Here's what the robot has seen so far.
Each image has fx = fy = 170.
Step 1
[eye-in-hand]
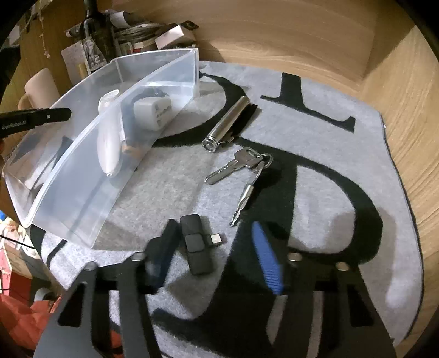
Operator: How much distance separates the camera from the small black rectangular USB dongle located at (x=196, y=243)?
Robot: About 11.1cm.
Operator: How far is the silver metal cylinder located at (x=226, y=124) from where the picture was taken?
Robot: It's 17.8cm away.
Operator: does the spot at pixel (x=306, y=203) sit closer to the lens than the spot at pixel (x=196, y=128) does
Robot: Yes
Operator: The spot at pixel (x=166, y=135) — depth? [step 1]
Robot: Around 18.5cm.
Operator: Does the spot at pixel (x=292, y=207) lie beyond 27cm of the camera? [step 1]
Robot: No
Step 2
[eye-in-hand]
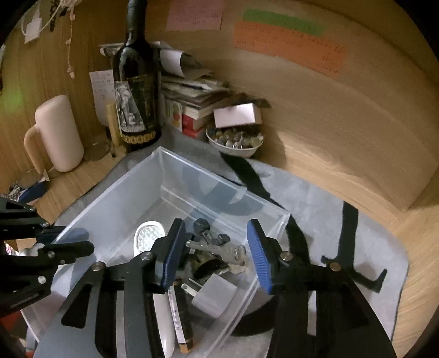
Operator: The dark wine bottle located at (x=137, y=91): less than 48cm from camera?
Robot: Yes
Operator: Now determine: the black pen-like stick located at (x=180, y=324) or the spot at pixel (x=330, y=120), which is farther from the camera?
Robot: The spot at pixel (x=330, y=120), it's more distant.
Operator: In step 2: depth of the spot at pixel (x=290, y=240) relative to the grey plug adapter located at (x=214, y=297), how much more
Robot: The spot at pixel (x=290, y=240) is 8.8cm farther back.
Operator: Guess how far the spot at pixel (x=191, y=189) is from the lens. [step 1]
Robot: It's roughly 14.4cm from the lens.
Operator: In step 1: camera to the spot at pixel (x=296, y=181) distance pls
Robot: The camera is 14.7cm from the spot at pixel (x=296, y=181).
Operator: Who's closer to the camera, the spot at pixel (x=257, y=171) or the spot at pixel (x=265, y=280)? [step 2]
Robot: The nearer one is the spot at pixel (x=265, y=280).
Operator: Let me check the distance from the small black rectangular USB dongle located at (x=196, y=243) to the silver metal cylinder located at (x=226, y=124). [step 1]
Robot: Roughly 12.7cm in a straight line.
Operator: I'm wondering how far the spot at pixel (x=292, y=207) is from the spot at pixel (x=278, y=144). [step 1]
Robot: Roughly 7.7cm in a straight line.
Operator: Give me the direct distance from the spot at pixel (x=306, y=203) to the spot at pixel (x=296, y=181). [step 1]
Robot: The distance is about 2.4cm.
